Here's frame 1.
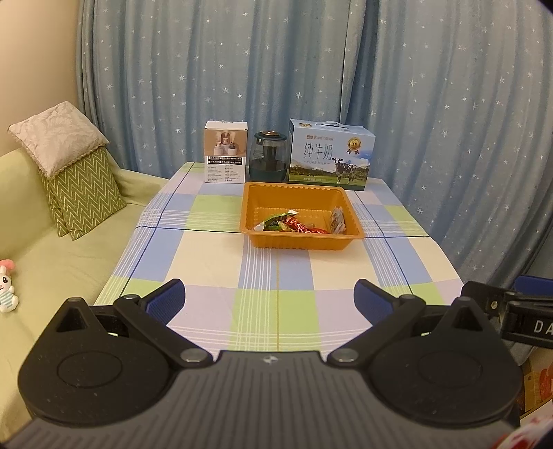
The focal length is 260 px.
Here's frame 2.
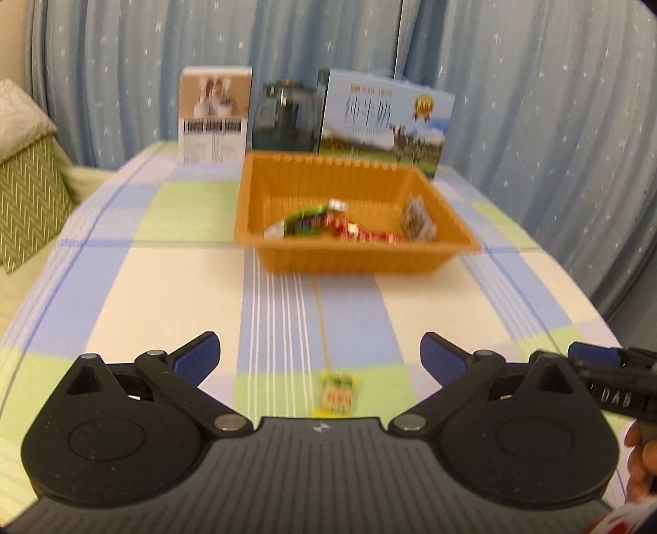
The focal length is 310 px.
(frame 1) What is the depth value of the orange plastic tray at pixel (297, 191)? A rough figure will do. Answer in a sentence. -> In camera coordinates, the orange plastic tray at pixel (297, 191) has a depth of 27 in.
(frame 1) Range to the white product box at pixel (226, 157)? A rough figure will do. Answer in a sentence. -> In camera coordinates, the white product box at pixel (226, 157) has a depth of 31 in.
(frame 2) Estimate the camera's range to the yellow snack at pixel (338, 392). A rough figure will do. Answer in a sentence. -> Seen from the camera, the yellow snack at pixel (338, 392) lies at a depth of 9 in.
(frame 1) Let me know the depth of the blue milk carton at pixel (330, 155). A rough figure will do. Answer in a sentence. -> The z-distance from the camera to the blue milk carton at pixel (330, 155) is 32 in.
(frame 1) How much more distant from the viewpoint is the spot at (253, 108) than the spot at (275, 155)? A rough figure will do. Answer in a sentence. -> Along the viewing axis, the spot at (253, 108) lies beyond the spot at (275, 155) by 9 in.
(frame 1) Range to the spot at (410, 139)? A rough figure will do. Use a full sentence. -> The distance between the camera and the spot at (410, 139) comes out to 35 in.
